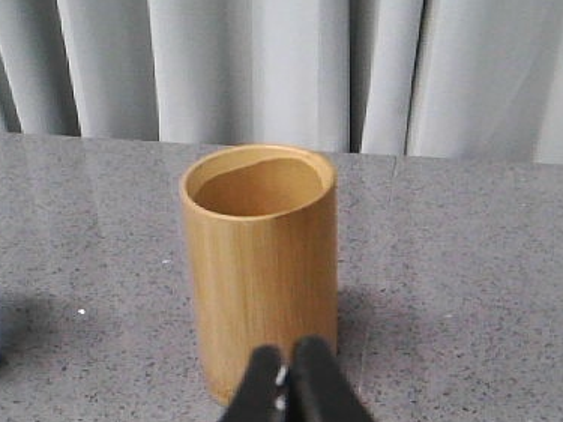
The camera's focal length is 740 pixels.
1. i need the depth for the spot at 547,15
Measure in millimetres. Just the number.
629
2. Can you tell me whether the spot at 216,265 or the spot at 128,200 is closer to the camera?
spot at 216,265
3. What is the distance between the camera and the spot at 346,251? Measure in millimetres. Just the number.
545
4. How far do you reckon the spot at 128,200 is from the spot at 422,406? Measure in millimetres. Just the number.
318
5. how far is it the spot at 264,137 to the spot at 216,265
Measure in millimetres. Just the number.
378
